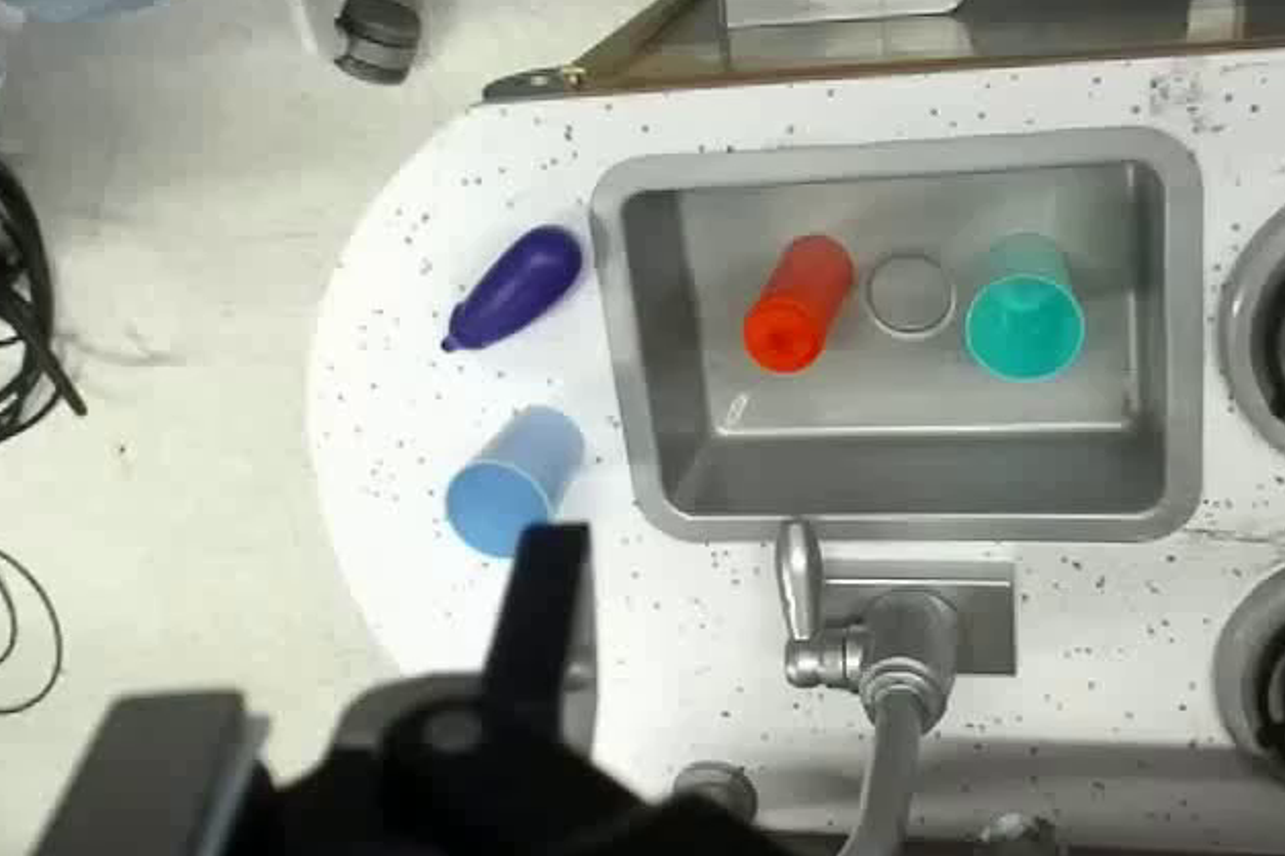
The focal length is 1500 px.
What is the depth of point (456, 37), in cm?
124.5
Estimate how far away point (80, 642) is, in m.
1.642
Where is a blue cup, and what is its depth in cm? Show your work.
Position in the image: (509, 488)
Endpoints: (461, 538), (575, 424)
Size in pixels = sqrt((575 - 461)^2 + (538 - 424)^2) = 161 px
Physical size: about 7.2 cm
Distance = focal length * physical size / size in pixels = 1500 * 7.2 / 161 = 67.1 cm
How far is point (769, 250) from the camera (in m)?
0.708
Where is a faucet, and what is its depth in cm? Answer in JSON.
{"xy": [884, 652], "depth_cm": 62.7}
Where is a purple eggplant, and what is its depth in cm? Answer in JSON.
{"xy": [527, 279], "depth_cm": 64.8}
